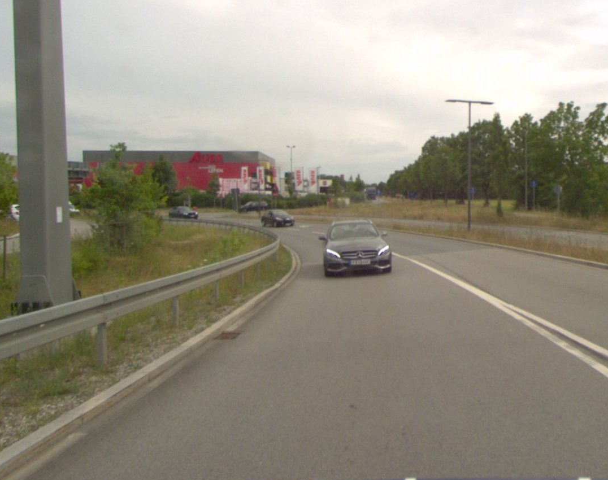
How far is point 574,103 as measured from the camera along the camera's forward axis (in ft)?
113

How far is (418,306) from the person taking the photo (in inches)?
362

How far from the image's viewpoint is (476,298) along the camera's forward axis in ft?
31.4

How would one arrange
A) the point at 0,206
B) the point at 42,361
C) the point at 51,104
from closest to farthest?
1. the point at 42,361
2. the point at 51,104
3. the point at 0,206

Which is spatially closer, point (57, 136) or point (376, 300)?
point (57, 136)

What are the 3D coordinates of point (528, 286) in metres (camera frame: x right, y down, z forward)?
(4.83, 1.02, 10.27)

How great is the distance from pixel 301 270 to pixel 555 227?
17.5 metres

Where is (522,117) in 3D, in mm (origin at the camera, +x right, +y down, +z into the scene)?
(22117, -12230, 47919)

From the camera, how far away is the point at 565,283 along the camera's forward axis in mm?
10312

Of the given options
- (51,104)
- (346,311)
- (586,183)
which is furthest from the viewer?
(586,183)

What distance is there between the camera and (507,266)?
45.4 feet

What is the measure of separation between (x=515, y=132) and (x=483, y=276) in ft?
131

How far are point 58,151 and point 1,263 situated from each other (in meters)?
16.0

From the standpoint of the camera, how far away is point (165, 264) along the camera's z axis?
3005cm

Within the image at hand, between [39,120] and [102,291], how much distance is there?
17.9m

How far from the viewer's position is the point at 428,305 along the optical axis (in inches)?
364

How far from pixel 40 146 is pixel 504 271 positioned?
10397 mm

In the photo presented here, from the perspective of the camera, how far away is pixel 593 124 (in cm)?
3530

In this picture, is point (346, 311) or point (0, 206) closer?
point (346, 311)

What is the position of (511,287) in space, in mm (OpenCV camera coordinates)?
(4495, 1045, 10377)

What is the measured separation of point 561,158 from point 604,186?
4.43 metres

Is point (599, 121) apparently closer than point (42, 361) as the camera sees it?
No

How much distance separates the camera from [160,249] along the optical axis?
36.2m
